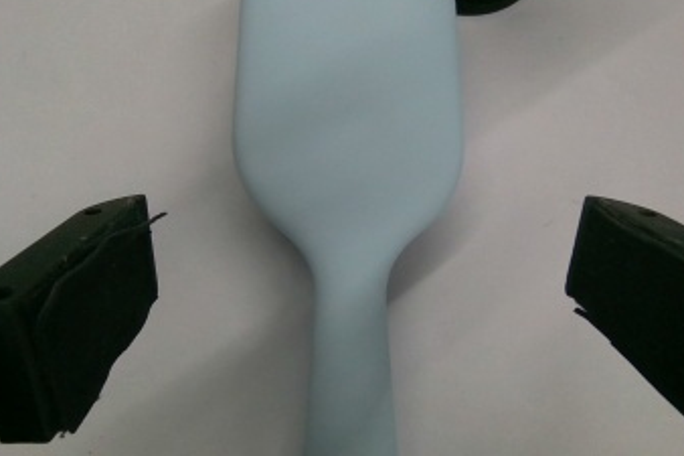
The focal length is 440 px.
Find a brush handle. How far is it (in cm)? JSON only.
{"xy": [353, 428], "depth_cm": 11.5}
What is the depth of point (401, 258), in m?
0.16
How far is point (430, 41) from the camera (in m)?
0.13
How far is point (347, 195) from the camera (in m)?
0.13
